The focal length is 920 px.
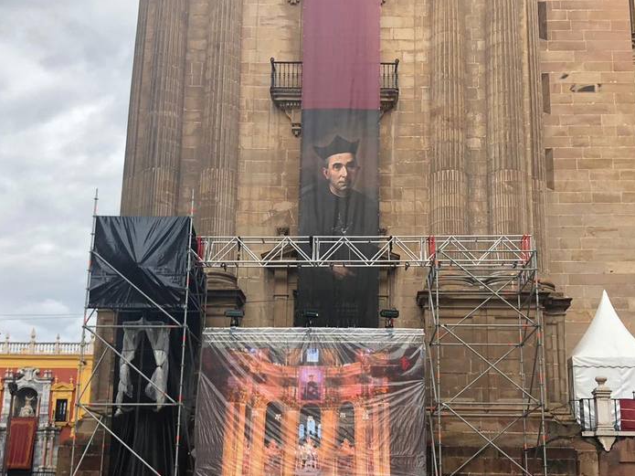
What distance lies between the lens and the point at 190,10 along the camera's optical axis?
1050 inches

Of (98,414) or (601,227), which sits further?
(601,227)

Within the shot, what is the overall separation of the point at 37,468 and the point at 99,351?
40.7 m

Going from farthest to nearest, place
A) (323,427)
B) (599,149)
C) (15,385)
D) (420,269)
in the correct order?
(15,385)
(599,149)
(420,269)
(323,427)

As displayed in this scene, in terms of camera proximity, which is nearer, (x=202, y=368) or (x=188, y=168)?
(x=202, y=368)

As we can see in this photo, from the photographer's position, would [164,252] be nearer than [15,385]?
Yes

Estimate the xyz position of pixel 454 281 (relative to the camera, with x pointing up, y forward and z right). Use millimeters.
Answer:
(-1095, 22840, 3418)

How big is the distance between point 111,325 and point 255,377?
151 inches

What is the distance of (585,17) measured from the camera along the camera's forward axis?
29968mm

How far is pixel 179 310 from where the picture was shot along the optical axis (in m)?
21.5

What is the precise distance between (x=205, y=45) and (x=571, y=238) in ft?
40.0

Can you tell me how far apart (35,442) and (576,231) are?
44.3 m

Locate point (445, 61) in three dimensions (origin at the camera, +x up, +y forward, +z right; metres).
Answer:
(4.80, 25.34, 3.50)

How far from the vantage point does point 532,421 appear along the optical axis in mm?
21501

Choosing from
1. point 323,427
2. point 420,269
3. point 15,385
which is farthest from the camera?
point 15,385

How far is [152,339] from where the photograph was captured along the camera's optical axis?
20991mm

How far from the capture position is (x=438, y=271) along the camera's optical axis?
21799 mm

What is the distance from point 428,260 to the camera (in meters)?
21.7

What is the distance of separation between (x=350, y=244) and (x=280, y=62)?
6.64 metres

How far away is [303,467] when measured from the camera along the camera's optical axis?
19.2 m

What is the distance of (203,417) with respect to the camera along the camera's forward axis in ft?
64.4

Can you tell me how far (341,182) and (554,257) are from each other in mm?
7813

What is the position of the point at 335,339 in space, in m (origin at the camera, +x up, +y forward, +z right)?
(-2.23, 20.15, 0.40)
